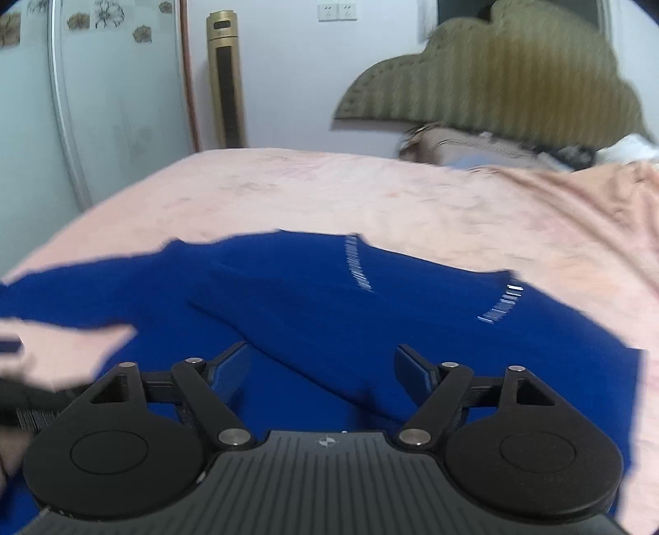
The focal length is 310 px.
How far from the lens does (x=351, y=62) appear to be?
1.127m

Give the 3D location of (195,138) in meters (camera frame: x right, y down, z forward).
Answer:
(-0.691, -0.721, 1.403)

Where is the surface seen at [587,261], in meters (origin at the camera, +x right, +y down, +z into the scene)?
(0.375, -0.020, 0.321)

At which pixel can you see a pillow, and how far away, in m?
(473, 144), 0.951 m

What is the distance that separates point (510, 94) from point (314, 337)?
1464mm

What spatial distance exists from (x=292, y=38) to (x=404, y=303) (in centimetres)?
138.0

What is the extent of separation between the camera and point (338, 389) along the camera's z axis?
207 mm

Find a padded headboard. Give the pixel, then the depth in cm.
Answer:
(494, 74), 100.0 cm

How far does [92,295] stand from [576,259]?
0.634m

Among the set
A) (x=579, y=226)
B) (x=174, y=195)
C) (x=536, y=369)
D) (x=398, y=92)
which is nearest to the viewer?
(x=536, y=369)

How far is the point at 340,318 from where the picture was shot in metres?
0.265

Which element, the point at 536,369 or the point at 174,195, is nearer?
the point at 536,369

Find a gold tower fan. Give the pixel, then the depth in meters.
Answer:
(226, 78), 1.012 meters

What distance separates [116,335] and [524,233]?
52.9cm

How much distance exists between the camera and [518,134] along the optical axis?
115.0cm

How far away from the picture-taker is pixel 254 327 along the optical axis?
0.253m

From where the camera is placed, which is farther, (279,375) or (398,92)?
(398,92)

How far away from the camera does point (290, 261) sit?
33.1 centimetres

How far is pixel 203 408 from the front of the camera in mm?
66

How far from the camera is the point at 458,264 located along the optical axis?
1.076 feet
